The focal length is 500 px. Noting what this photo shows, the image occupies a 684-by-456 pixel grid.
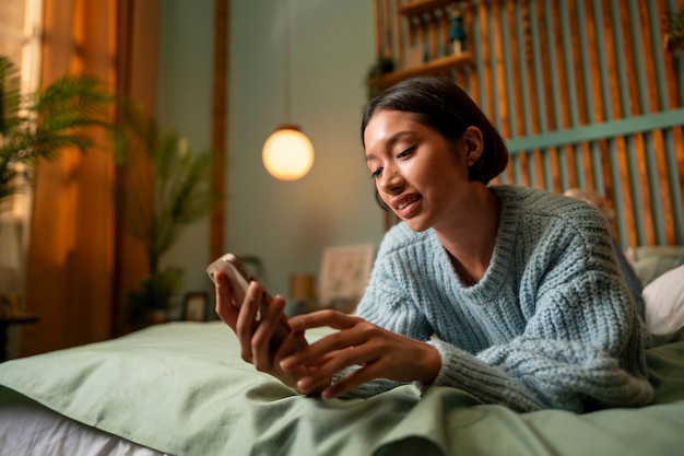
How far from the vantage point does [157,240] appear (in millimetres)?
2775

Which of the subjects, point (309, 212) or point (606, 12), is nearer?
point (606, 12)

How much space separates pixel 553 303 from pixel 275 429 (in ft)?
1.39

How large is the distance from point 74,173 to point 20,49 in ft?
2.13

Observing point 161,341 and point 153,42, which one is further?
point 153,42

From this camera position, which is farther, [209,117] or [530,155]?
[209,117]

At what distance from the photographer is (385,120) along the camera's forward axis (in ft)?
2.69

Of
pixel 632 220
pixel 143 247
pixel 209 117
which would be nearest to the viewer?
pixel 632 220

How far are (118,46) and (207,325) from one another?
2.08 meters

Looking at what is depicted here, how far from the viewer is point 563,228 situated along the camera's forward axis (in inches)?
30.3

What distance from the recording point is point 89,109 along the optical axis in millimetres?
2418

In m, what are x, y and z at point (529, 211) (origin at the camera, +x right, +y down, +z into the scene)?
(0.32, -0.03, 0.84)

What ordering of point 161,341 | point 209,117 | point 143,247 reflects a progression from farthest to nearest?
1. point 209,117
2. point 143,247
3. point 161,341

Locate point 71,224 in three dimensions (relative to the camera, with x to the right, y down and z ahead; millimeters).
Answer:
(-1411, -17, 2596)

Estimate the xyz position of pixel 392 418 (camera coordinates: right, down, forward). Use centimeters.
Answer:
(6, 23, 60)

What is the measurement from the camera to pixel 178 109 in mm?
3518

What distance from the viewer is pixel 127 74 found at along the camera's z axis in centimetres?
305

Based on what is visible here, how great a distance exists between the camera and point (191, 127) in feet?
11.7

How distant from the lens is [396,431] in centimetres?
51

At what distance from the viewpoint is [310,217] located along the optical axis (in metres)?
3.27

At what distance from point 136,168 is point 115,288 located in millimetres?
692

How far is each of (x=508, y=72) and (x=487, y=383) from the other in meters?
2.36

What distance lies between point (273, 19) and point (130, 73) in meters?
1.14
